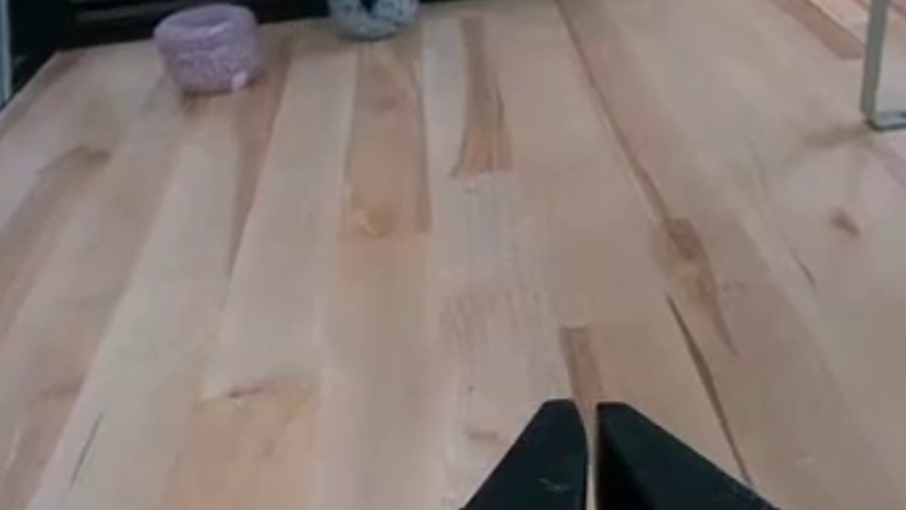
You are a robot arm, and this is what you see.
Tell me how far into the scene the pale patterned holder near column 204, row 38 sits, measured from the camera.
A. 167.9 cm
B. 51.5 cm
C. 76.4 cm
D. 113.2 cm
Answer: B
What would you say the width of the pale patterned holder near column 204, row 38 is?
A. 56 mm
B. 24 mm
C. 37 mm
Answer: A
